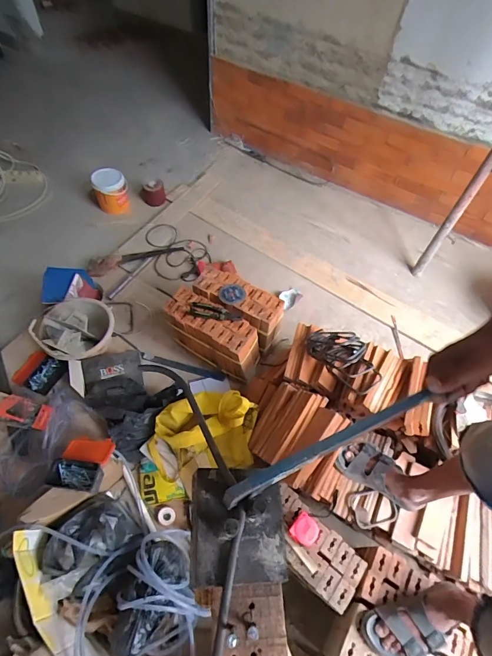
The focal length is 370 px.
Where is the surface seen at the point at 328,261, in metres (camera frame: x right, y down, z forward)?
(0.404, -0.326, 1.808)

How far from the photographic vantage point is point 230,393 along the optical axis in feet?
3.81

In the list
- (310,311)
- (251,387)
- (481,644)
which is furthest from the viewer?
(310,311)

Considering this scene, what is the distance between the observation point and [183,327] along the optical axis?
51.71 inches

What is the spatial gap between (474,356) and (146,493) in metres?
1.09

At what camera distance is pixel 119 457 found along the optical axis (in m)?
1.19

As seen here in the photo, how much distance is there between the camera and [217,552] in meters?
0.31

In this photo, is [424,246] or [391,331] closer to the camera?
[391,331]

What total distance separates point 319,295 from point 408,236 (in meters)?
0.61

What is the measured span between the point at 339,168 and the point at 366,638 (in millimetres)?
1911

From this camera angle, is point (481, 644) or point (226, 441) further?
point (226, 441)

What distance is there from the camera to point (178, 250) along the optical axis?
5.724 ft

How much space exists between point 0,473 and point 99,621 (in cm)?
57.4

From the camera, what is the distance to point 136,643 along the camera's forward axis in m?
0.86

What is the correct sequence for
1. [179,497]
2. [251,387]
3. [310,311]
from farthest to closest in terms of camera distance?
1. [310,311]
2. [251,387]
3. [179,497]

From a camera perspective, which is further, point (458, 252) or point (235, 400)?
point (458, 252)

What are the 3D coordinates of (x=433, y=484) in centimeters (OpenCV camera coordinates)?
(46.2, 38.6, 91.2)

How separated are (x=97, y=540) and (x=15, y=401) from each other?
54.1cm

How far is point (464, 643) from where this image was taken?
879 millimetres

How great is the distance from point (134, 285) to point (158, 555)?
1.05 meters

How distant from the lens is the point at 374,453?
3.491ft

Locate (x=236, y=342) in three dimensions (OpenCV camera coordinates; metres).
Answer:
(-0.031, 0.049, 1.264)

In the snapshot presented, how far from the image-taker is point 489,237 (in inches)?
71.09
